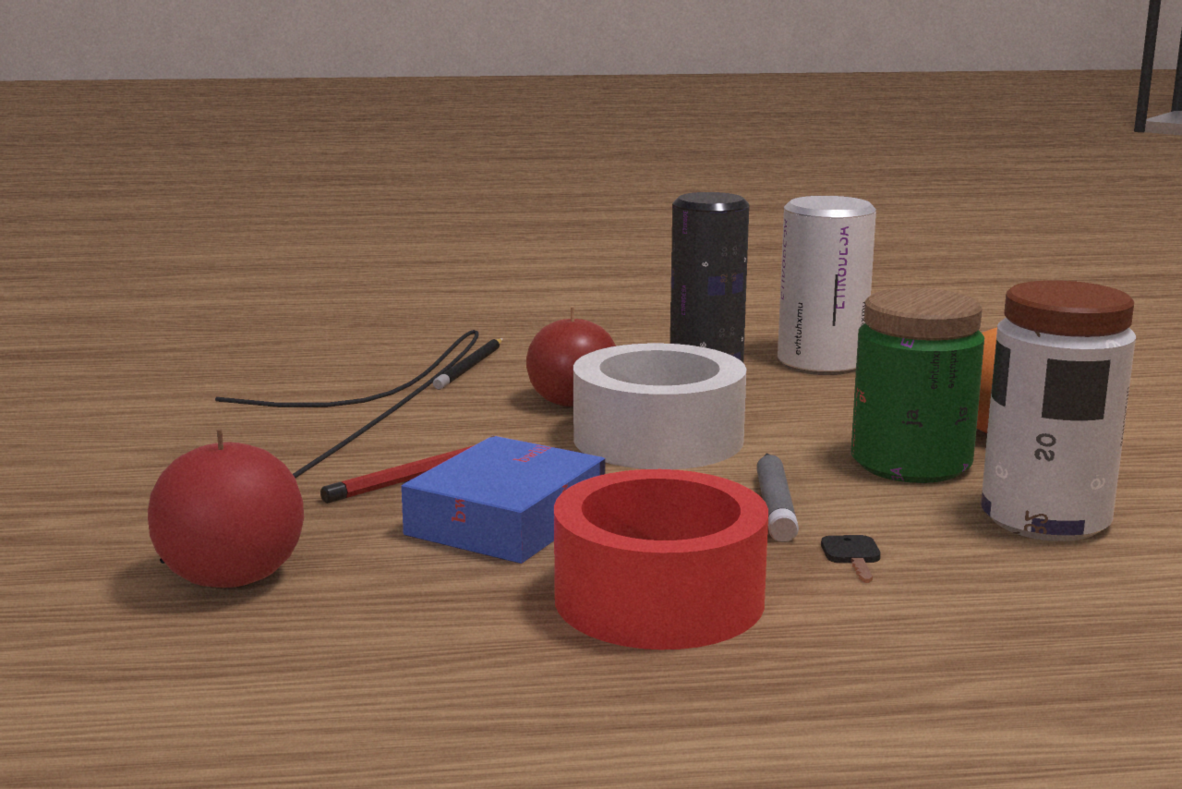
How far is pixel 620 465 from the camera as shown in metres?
0.857

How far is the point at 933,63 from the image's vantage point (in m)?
3.266

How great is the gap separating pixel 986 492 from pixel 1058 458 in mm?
51

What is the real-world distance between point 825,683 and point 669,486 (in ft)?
0.460

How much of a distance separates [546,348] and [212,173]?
110.3cm

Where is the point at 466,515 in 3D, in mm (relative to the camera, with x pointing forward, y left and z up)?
(733, 65, -63)

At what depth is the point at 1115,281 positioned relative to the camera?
131.0cm

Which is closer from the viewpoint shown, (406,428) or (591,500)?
(591,500)

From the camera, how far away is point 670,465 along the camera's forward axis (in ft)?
2.791

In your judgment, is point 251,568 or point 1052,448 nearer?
point 251,568

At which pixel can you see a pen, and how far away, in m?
(466, 364), 1.035 m

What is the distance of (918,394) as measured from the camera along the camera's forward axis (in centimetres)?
80.8

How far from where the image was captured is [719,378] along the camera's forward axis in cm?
86.6

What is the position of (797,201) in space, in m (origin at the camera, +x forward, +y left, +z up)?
(1.026, -0.150, 0.140)

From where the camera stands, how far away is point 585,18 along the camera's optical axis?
3.152 meters

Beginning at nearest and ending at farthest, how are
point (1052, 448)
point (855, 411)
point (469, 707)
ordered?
point (469, 707) < point (1052, 448) < point (855, 411)

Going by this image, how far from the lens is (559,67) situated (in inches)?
125.21

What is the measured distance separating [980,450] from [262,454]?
0.448 m
